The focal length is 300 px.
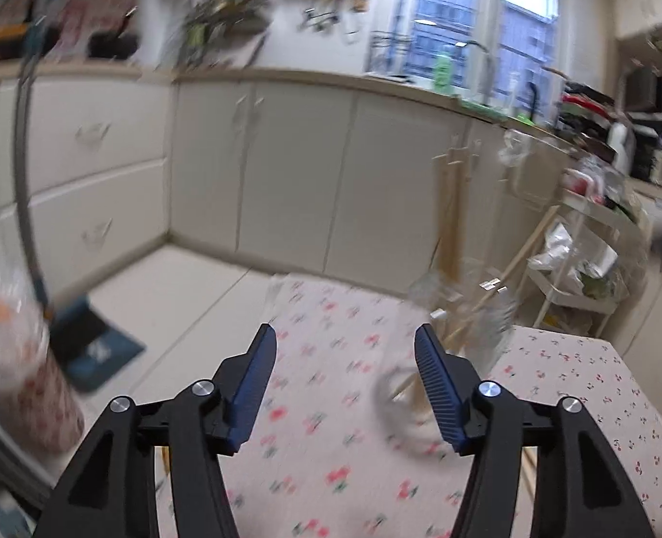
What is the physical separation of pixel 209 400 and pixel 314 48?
5.361ft

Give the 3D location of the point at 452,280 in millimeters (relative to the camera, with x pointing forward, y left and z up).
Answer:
(182, -78, -8)

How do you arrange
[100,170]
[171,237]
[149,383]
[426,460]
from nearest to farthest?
[426,460], [149,383], [100,170], [171,237]

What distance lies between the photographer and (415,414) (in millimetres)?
209

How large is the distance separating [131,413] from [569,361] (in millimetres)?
430

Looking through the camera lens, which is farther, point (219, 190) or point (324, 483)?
point (219, 190)

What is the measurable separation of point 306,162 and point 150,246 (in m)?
0.769

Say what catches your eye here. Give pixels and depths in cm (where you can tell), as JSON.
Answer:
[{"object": "clear glass jar", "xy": [448, 341]}, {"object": "cherry-print tablecloth", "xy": [307, 482], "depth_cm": 15.1}]

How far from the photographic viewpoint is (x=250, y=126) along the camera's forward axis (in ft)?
3.113

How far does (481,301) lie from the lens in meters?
0.171

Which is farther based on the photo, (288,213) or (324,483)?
(288,213)

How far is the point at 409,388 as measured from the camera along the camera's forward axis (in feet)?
0.700

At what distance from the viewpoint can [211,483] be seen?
4.7 cm

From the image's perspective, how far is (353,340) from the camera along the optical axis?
0.937 feet

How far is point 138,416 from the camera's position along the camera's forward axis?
0.214 ft

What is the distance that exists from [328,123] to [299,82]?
18.3 centimetres

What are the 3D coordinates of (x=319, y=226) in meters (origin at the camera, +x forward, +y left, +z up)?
(1.060, 0.043, 0.151)

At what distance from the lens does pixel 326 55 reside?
1.231 metres
